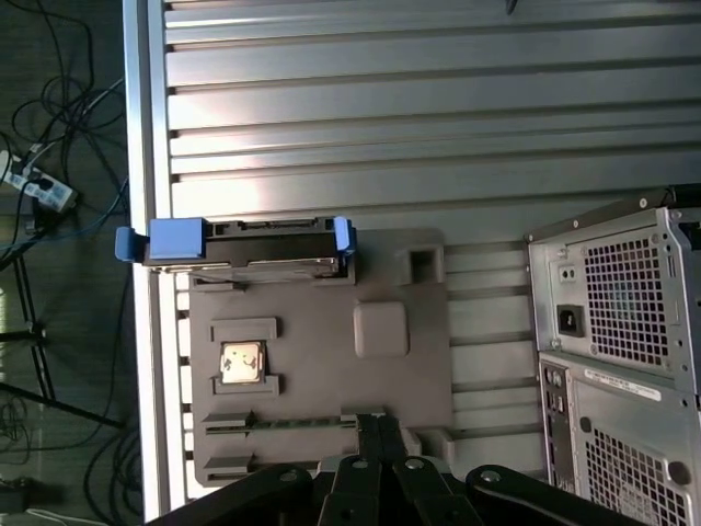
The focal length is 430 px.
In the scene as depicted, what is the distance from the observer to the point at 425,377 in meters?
0.37

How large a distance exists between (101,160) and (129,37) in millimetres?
976

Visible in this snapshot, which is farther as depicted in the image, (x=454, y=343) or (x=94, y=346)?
(x=94, y=346)

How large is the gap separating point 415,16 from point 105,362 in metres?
1.18

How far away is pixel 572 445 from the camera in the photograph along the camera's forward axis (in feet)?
1.03

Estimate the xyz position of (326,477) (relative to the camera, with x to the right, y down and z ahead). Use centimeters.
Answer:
(-0.6, 5.3, 11.0)

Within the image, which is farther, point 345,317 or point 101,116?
point 101,116

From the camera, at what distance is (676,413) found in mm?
216

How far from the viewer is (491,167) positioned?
38.5 cm

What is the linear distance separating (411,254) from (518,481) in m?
0.25

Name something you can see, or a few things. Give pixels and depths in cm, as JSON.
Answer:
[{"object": "disk", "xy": [249, 244], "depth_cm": 22.1}, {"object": "grey holder", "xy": [329, 372], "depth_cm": 36.5}]

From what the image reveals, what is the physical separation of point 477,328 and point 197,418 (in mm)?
249

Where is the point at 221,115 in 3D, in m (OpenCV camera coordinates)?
(-0.115, -0.136, 0.384)

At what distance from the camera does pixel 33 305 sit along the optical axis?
1.19 metres

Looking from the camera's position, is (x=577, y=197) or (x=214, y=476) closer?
(x=214, y=476)

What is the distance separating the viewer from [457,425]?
0.37m

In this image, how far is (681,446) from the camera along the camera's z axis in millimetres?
214

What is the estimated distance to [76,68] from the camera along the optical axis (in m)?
1.22
